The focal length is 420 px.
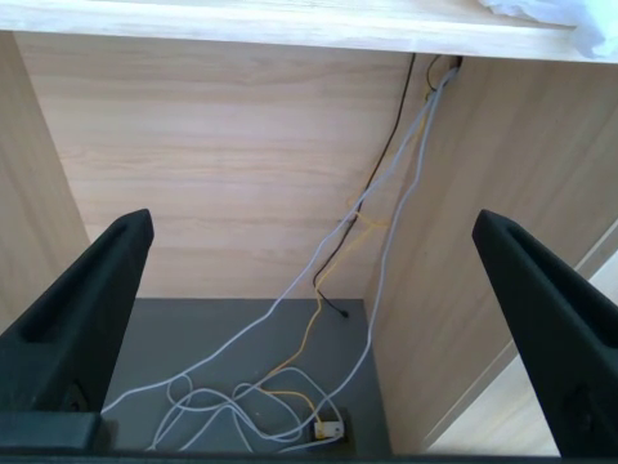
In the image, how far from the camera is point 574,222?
1.487 feet

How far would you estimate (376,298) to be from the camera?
104.7 centimetres

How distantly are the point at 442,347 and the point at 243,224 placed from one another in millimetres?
478

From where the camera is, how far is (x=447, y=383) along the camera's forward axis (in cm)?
70.1

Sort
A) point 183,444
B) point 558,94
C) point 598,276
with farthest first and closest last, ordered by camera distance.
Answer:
point 183,444 → point 558,94 → point 598,276

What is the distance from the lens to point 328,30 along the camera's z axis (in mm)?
261

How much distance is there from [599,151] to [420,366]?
0.505 metres

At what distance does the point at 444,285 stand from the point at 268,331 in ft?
1.653

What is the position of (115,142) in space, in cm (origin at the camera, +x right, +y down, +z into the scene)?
(-35.8, -16.4, 76.4)

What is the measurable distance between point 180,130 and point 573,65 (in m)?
0.592

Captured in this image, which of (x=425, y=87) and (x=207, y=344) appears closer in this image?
(x=425, y=87)

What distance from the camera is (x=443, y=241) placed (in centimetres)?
72.1

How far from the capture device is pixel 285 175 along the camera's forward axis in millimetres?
857

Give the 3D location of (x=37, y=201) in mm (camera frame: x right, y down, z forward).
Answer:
(-469, -52, 705)

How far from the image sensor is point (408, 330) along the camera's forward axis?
0.858 meters

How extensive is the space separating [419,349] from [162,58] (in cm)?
68.2

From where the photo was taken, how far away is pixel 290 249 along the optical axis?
100.9 centimetres

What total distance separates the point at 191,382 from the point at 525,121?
0.843 metres

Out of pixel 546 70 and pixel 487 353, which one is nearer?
pixel 546 70

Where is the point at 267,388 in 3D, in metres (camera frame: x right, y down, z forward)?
(-0.100, 0.367, 0.977)

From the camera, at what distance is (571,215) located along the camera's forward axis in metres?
0.459

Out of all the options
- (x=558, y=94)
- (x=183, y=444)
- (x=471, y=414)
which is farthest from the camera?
(x=183, y=444)

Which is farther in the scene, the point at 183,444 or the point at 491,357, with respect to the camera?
the point at 183,444
